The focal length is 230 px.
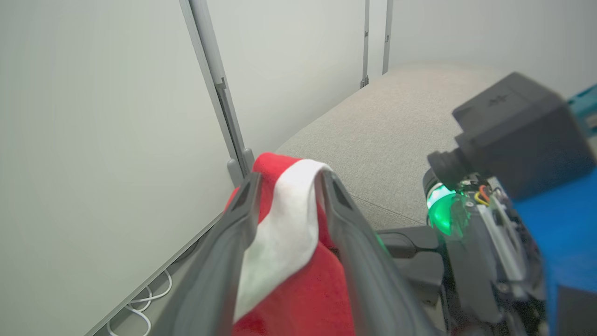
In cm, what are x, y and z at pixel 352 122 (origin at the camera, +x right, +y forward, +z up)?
(14.6, 61.9, 10.5)

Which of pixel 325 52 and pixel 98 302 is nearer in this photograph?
pixel 98 302

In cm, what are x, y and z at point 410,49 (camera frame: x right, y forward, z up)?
(61.6, 123.8, 61.4)

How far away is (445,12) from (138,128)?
4.427 ft

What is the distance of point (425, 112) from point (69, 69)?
79.2 cm

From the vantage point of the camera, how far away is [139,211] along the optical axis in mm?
573

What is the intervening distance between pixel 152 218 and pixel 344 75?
44.66 inches

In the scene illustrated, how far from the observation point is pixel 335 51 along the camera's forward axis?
1.13m

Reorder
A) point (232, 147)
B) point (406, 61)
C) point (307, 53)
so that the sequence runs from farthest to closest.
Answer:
point (406, 61), point (307, 53), point (232, 147)

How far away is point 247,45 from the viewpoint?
0.73 meters

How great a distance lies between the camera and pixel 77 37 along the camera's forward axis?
1.335ft

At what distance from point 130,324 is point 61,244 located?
316mm

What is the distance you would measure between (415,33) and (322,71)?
0.56m

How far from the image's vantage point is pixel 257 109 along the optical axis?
836 millimetres

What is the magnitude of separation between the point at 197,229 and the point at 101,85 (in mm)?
481

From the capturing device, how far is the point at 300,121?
1073mm

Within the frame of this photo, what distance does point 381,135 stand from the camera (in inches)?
21.15

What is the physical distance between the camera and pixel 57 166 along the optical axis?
424mm

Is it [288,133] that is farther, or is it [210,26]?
[288,133]

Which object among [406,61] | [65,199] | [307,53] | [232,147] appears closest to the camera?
[65,199]

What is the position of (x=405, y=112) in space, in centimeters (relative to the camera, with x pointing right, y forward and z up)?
(28.7, 61.2, 13.0)

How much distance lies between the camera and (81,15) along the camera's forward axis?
40.3 centimetres
